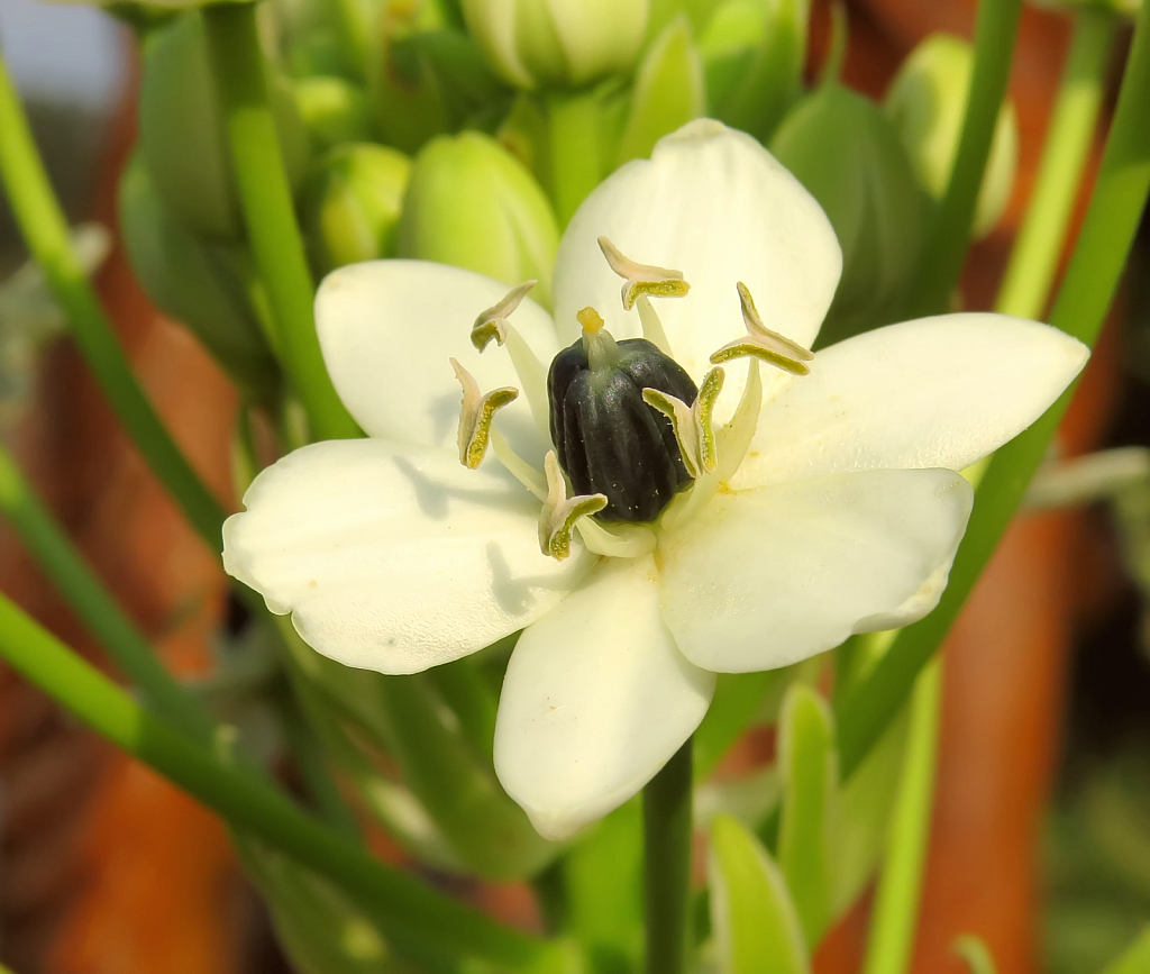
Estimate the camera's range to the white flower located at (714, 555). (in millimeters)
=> I'd estimate 80 millimeters.
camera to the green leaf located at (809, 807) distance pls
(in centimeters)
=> Maybe 9.5 centimeters.
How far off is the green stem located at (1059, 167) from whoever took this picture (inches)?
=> I'd say 4.2 inches.
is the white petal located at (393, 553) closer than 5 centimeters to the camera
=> no
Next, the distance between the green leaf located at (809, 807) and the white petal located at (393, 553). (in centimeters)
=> Just about 2.7 centimeters.
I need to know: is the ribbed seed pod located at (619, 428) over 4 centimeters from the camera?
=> yes
